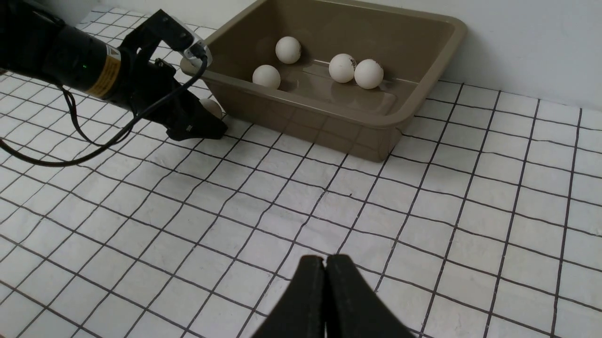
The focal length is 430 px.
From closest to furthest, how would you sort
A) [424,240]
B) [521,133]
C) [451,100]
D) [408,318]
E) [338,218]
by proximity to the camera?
1. [408,318]
2. [424,240]
3. [338,218]
4. [521,133]
5. [451,100]

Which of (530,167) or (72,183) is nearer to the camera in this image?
(530,167)

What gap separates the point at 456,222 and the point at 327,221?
0.14m

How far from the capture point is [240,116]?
0.59m

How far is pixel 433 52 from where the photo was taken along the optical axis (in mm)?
569

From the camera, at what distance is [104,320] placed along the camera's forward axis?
41.2 cm

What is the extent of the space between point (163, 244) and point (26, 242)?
0.17 metres

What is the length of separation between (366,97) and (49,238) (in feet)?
1.43

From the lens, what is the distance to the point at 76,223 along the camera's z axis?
505 mm

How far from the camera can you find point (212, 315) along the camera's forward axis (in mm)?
403

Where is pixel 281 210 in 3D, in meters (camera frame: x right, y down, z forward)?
(-0.033, 0.039, 0.483)

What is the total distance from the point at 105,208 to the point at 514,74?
1.784ft

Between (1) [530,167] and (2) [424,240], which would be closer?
(2) [424,240]

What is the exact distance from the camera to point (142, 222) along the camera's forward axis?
0.49 metres

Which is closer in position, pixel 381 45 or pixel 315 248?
pixel 315 248

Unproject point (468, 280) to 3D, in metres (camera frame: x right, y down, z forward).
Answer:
(0.147, 0.096, 0.396)

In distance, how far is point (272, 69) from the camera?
1.992 feet

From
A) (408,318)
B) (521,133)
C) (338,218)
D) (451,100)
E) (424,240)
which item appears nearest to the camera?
(408,318)

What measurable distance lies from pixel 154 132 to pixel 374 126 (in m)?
0.34

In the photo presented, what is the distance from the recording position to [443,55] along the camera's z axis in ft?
1.63

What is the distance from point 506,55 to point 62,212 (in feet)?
1.93

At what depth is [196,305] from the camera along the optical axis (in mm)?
412

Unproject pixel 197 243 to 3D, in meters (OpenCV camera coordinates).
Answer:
(-0.122, 0.073, 0.463)
